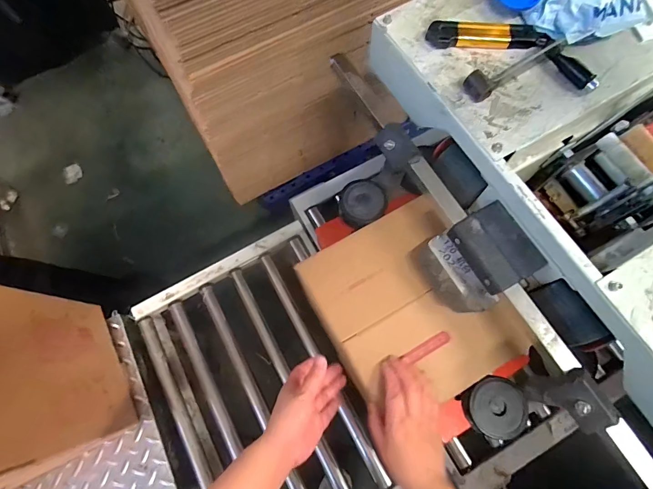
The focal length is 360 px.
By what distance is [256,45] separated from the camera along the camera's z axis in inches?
30.20

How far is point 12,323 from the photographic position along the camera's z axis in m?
0.550

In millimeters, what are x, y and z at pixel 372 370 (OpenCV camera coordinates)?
(60, 166, 478)

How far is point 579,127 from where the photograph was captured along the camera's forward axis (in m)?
0.469

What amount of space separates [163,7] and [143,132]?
1100mm

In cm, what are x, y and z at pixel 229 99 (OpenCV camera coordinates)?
(-22.6, -33.8, 85.2)

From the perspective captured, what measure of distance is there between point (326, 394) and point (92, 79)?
185.4 cm

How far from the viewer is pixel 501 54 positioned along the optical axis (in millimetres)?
471

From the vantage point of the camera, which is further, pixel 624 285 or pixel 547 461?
pixel 547 461

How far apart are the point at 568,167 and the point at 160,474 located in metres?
0.873

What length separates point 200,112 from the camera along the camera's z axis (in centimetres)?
83.5

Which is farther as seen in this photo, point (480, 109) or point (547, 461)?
point (547, 461)

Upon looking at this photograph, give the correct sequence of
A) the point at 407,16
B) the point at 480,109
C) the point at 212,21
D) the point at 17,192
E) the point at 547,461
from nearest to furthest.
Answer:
the point at 480,109, the point at 407,16, the point at 212,21, the point at 547,461, the point at 17,192

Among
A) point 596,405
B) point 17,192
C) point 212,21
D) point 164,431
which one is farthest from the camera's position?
point 17,192

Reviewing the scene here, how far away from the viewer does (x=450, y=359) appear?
48.2 centimetres

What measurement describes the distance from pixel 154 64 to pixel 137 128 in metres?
0.388

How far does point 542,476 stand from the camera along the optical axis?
102.3cm

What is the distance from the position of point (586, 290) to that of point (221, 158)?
0.885m

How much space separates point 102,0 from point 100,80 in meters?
0.372

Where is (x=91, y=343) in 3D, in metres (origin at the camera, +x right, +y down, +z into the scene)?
(-0.449, 0.190, 0.699)

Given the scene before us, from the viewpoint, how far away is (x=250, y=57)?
78.4 cm

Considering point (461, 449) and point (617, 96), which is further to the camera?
point (461, 449)

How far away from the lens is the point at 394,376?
17.97 inches
